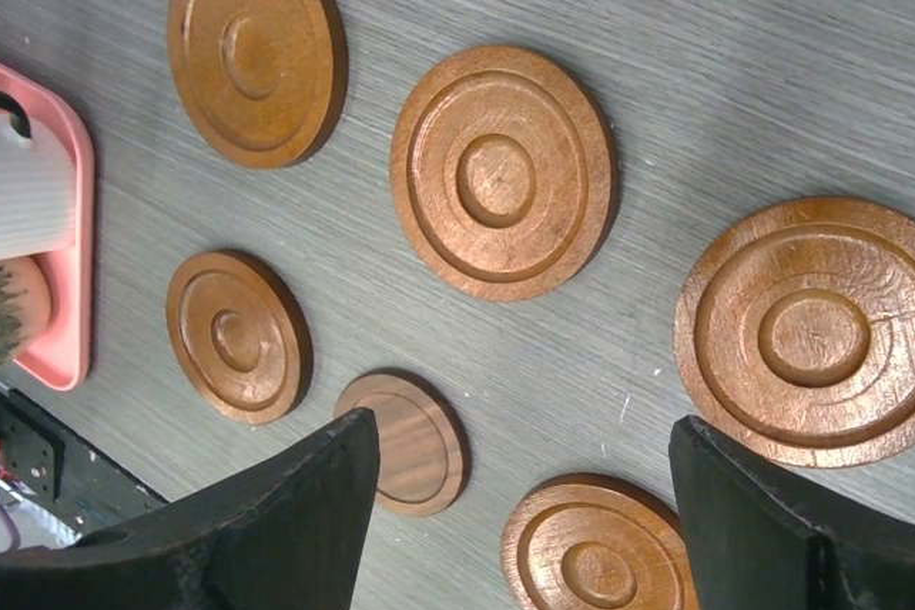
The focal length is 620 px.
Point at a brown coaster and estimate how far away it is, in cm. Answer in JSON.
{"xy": [825, 327], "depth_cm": 23.9}
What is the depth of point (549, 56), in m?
0.26
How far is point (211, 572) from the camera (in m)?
0.07
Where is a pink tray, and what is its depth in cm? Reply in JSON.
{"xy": [53, 359], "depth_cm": 47.0}
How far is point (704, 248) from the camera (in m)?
0.26
